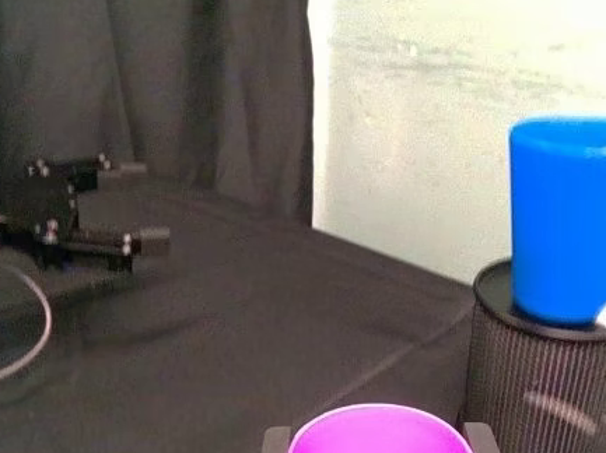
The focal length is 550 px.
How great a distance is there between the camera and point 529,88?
0.717 metres

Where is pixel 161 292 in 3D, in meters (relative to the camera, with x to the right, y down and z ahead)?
(-0.125, 0.060, 0.496)

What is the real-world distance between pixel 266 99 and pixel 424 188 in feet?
0.990

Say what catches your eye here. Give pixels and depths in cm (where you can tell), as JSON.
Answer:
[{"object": "black mesh pen holder", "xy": [556, 371]}, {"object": "blue cup", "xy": [581, 218], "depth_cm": 21.6}]

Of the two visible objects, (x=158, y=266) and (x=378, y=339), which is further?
(x=158, y=266)

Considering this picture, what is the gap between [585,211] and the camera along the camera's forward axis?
214mm

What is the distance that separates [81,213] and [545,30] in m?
0.623

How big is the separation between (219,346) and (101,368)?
8.2cm

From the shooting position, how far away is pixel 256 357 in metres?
0.394

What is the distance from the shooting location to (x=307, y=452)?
0.155 metres

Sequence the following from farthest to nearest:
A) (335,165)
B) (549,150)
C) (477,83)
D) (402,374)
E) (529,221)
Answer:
1. (335,165)
2. (477,83)
3. (402,374)
4. (529,221)
5. (549,150)

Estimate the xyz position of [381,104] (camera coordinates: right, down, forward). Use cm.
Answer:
(12.8, -19.8, 90.7)

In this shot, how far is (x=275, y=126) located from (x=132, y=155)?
0.787ft

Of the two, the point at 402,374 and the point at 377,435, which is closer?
the point at 377,435

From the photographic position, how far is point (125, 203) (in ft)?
2.450

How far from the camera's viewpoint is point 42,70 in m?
0.761

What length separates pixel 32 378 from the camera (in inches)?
14.73

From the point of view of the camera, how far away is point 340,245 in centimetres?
59.6
